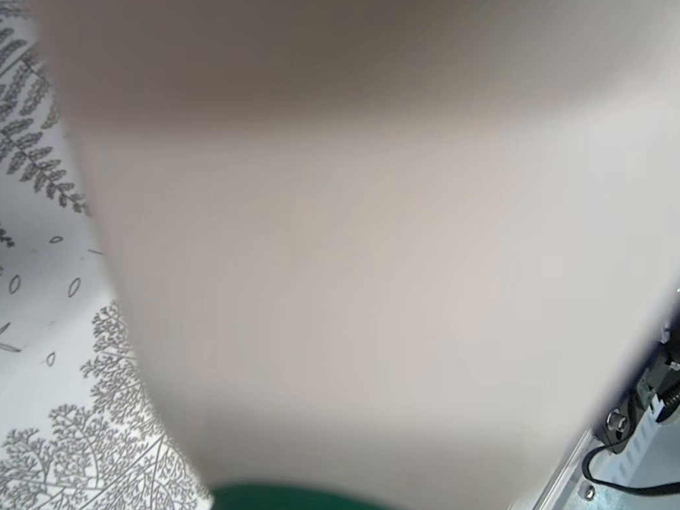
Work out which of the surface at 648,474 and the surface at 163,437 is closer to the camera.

The surface at 163,437.

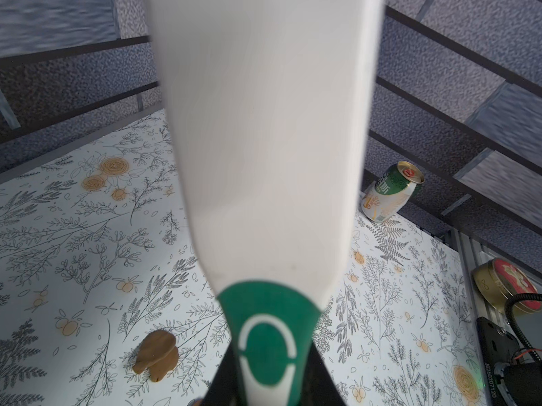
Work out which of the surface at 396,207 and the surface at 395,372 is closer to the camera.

The surface at 395,372.

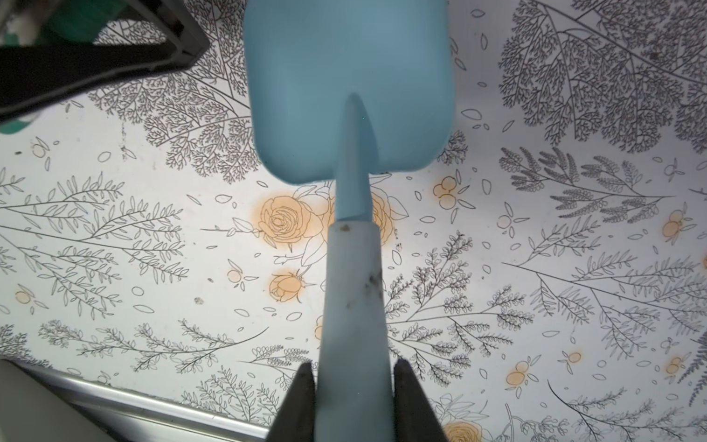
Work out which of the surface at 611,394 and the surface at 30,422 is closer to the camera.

The surface at 30,422.

